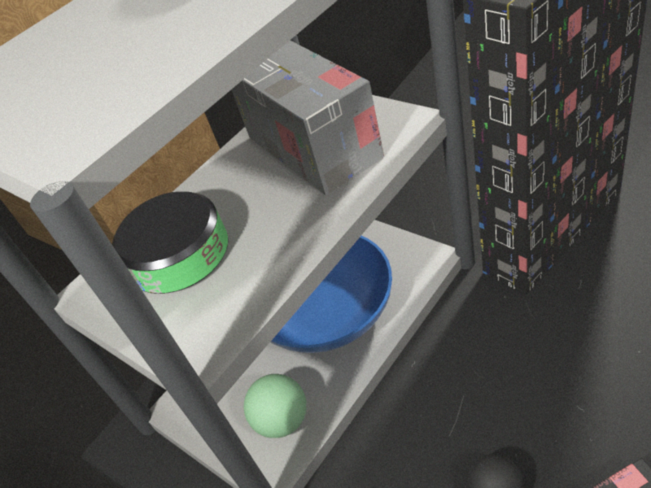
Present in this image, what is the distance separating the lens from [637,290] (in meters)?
0.637

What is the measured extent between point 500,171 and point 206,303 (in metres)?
0.282

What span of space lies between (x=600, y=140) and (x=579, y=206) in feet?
0.238

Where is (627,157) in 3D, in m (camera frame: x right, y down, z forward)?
(0.360, -0.103, 0.767)

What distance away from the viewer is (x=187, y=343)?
17.83 inches

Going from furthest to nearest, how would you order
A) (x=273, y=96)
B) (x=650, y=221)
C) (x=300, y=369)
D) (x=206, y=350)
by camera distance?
(x=650, y=221)
(x=300, y=369)
(x=273, y=96)
(x=206, y=350)

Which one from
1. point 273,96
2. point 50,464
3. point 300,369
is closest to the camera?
point 273,96

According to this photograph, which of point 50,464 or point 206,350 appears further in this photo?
point 50,464

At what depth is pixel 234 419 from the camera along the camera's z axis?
616 mm

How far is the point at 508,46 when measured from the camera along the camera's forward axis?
475 millimetres

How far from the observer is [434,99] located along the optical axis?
0.934 metres

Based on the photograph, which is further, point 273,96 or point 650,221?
point 650,221

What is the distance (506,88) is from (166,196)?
0.282 metres

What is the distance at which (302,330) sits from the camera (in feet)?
2.186

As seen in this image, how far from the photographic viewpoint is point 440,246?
71.1cm

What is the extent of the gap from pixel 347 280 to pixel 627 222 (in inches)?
12.25

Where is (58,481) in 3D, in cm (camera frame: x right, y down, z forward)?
(-56.6, 50.4, 136.8)

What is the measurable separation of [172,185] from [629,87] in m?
1.268

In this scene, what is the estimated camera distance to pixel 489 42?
485 mm

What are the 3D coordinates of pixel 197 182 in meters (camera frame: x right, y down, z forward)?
(-0.116, -0.056, 0.582)

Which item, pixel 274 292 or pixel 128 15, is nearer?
pixel 128 15

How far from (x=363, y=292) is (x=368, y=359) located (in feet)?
0.264

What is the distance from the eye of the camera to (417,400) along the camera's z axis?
0.607 m
